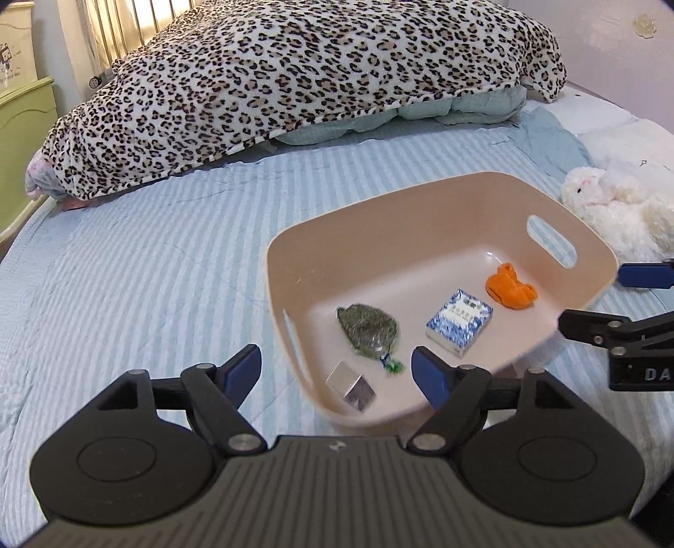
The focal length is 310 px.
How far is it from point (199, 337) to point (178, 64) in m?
0.610

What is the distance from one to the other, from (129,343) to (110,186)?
506 mm

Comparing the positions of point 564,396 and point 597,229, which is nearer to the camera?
point 564,396

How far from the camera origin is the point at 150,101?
537 mm

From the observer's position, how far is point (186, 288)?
1.267 feet

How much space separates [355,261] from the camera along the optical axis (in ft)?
1.095

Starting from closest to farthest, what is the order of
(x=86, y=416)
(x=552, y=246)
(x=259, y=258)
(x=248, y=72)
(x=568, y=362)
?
(x=86, y=416) < (x=568, y=362) < (x=552, y=246) < (x=259, y=258) < (x=248, y=72)

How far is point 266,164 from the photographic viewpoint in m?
0.609

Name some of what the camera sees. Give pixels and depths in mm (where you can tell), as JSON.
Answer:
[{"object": "blue-and-white patterned box", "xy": [459, 318], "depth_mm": 295}, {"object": "small cartoon-print box", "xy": [353, 385]}, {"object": "white plush toy", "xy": [619, 206]}, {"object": "green foil packet", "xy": [369, 331], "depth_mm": 304}, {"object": "beige plastic basin", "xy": [421, 202], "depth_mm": 318}]

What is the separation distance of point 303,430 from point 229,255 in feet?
0.878

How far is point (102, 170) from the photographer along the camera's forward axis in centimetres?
57.4

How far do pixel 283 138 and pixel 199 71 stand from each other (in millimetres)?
250

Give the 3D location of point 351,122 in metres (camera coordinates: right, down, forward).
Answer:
(0.028, -0.341, 0.647)

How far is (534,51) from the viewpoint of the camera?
0.529 metres

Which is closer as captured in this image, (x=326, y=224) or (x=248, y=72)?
(x=326, y=224)

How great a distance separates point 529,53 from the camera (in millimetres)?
536

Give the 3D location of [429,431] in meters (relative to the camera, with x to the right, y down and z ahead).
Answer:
(0.021, 0.036, 0.063)

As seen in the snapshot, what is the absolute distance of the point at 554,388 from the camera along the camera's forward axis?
0.242ft
